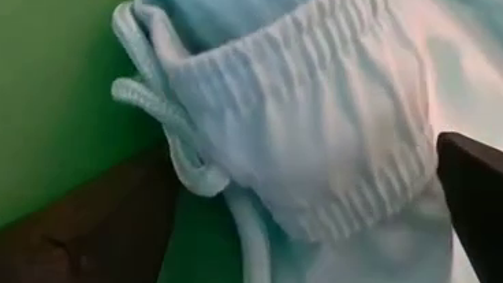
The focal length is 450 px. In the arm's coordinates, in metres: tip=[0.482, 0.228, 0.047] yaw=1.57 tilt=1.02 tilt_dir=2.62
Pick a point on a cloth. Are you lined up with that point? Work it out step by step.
Cloth: at (339, 30)
Spot straight below the gripper: (302, 162)
Offset right in the image ≈ -0.010 m (measured parallel to the ground, though from here the point appears right of the landing spot)
Offset up in the image ≈ 0.023 m
Image right, in the arm's axes = (cos(yaw), sin(yaw)) = (cos(1.57), sin(1.57)) = (0.001, 1.000)
Image up, in the arm's axes = (-sin(yaw), cos(yaw)) = (-1.000, 0.001)
Move = offset right × image right + offset up × image up = -0.010 × (0.001, 1.000) + 0.023 × (-1.000, 0.001) = (-0.023, -0.010) m
Target = tip + move = (0.482, 0.228) + (-0.023, -0.010) = (0.459, 0.218) m
Length of the move = √((-0.023)² + (-0.010)²) = 0.025 m
Lined up (within 0.02 m)? 0.025 ≥ 0.02, so no
